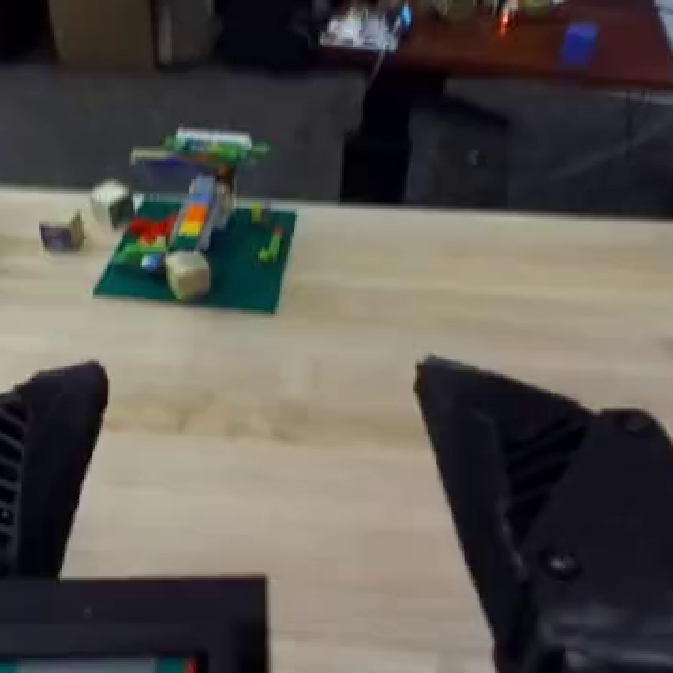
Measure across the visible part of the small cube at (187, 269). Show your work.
True size ≈ 4.1 cm
Opposite edges: (187, 251), (187, 300)
Apparent size = 300 - 251 = 49 px
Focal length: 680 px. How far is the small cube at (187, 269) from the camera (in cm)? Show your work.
Depth = focal length · true size / apparent size = 680 · 4.1 / 49 = 56.9 cm
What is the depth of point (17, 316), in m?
0.575
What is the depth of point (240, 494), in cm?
44.7
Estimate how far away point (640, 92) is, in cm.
122.7
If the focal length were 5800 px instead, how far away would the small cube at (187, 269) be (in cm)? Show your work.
Depth = focal length · true size / apparent size = 5800 · 4.1 / 49 = 485.3 cm
